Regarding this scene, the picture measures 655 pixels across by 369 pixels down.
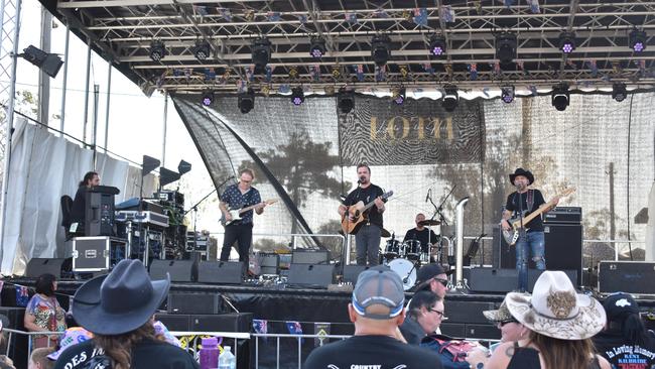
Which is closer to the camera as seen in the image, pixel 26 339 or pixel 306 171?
pixel 26 339

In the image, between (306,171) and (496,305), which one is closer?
(496,305)

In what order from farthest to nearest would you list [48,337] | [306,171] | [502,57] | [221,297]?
[306,171]
[502,57]
[221,297]
[48,337]

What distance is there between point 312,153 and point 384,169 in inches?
60.3

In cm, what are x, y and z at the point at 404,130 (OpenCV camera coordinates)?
(160, -112, 1738)

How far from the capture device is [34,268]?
11.3m

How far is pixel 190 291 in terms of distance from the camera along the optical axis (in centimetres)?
1009

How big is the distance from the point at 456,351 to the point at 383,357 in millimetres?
1270

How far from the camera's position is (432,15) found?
47.1 ft

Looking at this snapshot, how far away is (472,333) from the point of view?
352 inches

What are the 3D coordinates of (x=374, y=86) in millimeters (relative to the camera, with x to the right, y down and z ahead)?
(994, -2085, 17734)

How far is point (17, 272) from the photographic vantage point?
39.7 ft

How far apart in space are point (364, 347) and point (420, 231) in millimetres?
12006

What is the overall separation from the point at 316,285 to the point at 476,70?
7541mm

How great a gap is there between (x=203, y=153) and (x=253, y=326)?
847cm

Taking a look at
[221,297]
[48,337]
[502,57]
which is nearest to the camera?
[48,337]

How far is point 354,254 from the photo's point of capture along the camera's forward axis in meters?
16.9

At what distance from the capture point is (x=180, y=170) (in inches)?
521

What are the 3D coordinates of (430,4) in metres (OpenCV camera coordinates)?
(1.73, -3.01, 14.00)

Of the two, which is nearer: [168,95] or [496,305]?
[496,305]

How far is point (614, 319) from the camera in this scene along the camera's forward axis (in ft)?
17.7

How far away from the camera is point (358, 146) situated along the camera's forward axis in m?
17.4

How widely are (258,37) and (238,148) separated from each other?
300 centimetres
